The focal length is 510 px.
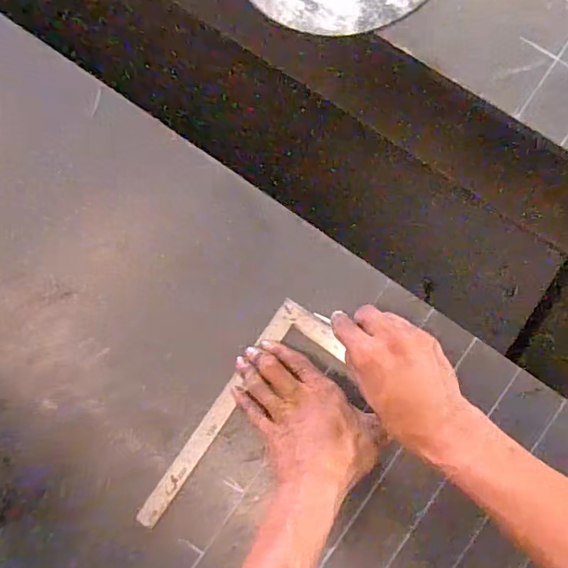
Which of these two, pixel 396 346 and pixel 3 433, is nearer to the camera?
pixel 396 346

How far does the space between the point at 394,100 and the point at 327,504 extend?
1.215 ft

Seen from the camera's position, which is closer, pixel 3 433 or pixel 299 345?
pixel 299 345

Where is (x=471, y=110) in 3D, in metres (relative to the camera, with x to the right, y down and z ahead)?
(0.184, -0.168, 0.468)

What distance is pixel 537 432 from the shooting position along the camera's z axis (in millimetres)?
435

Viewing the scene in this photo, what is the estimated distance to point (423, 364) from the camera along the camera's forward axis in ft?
1.247

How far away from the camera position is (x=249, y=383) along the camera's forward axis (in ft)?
1.632

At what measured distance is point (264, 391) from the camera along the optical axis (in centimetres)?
47.6

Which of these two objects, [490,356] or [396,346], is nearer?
[396,346]

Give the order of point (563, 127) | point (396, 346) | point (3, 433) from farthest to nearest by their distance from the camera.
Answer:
1. point (3, 433)
2. point (563, 127)
3. point (396, 346)

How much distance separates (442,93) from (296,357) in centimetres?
29.3

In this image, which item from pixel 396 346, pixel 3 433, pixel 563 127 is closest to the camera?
pixel 396 346

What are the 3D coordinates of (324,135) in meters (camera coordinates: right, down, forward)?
(0.045, -0.149, 0.512)

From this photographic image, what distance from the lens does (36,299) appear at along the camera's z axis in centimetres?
62.6

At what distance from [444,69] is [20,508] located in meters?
0.605

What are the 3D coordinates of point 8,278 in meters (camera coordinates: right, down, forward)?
(-0.285, -0.006, 0.623)

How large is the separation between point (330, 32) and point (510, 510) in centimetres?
45.4

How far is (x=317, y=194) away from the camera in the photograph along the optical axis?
51.7 centimetres

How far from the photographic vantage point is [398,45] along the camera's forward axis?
48.8 centimetres

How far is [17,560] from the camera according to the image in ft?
1.851

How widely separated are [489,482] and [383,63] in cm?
38.9

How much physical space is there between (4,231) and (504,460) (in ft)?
1.838

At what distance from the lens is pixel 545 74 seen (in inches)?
17.42
